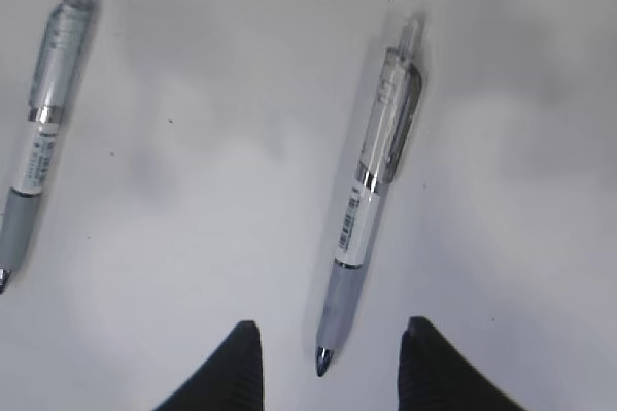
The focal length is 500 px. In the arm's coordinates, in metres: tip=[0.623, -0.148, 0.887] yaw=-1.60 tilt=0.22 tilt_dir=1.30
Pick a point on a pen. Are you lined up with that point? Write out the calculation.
Pen: pixel (399, 87)
Where the gripper would land: (367, 217)
Error right in the image ≈ 0.010 m
Error up in the image ≈ 0.048 m
Image right, in the arm's axes = (cos(yaw), sin(yaw)) = (cos(-1.60), sin(-1.60)) = (-0.029, -1.000)
Image up, in the arm's axes = (-sin(yaw), cos(yaw)) = (1.000, -0.029)
Move = error right × image right + error up × image up = 0.010 × (-0.029, -1.000) + 0.048 × (1.000, -0.029) = (0.048, -0.011) m
Target = tip + move = (0.623, -0.148) + (0.048, -0.011) = (0.671, -0.159) m
Distance to move = √(0.048² + (-0.011)²) = 0.049 m
Lined up (within 0.02 m)? 0.049 ≥ 0.02, so no
